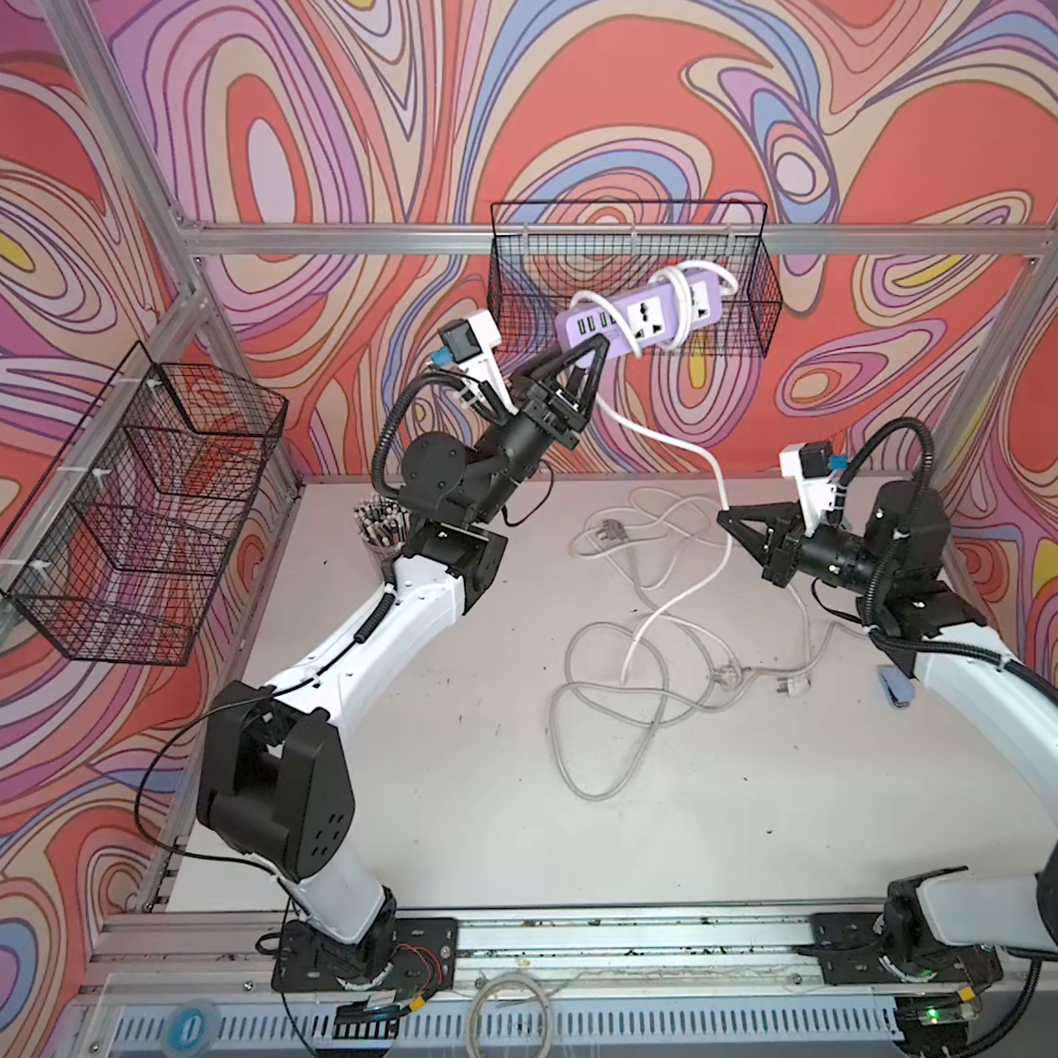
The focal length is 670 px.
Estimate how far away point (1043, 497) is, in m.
0.95
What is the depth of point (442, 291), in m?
0.99
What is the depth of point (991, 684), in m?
0.53
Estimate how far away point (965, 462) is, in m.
1.15
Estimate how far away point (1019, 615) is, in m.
1.01
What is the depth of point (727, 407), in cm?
115.9
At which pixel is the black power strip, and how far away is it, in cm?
(656, 639), 101.2 cm
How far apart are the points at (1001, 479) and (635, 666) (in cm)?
65.7
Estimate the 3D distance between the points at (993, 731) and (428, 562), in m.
0.48
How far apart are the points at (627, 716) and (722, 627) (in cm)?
20.6
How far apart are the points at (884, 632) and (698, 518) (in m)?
0.56
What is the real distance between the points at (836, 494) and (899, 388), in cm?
57.4
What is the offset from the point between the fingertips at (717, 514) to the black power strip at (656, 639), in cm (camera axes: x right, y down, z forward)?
-4.2, 18.0, 25.3
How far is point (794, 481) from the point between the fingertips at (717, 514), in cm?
10.9
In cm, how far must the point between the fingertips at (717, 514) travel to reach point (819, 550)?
12.3
